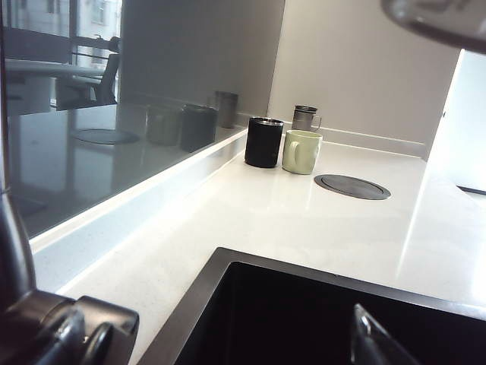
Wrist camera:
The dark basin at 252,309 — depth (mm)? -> 396 millimeters
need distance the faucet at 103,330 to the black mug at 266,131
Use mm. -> 681 millimeters
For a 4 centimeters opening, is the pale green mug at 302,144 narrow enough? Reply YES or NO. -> NO
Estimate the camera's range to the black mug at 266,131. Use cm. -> 79.9 centimeters
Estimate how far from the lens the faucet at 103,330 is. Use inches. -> 6.0 inches
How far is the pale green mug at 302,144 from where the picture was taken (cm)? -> 78.0 centimeters
